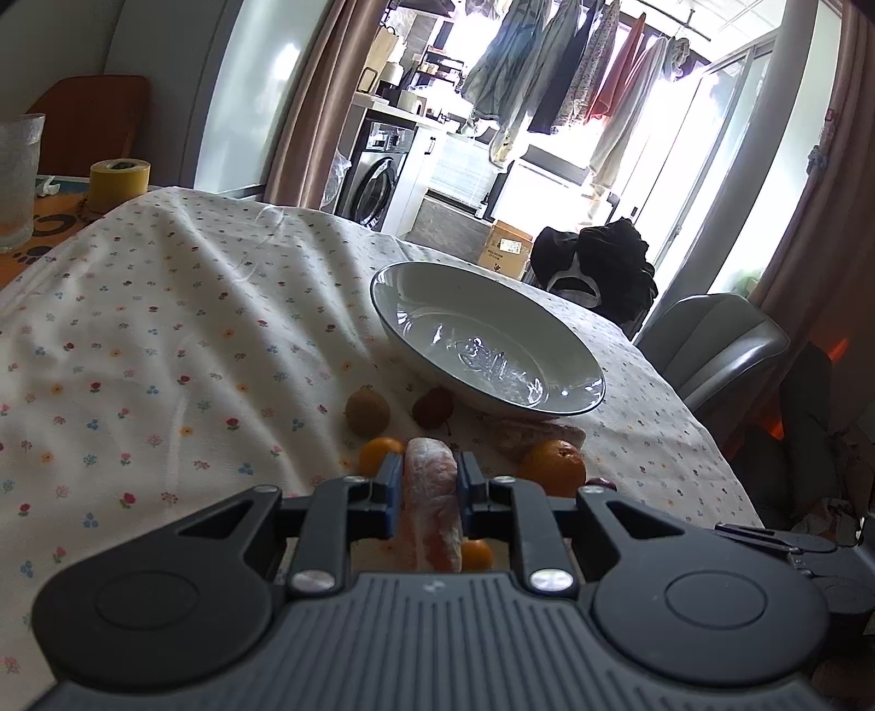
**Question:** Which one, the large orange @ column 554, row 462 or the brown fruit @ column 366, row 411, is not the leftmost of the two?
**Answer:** The large orange.

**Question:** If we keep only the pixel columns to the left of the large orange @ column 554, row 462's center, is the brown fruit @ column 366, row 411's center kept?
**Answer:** Yes.

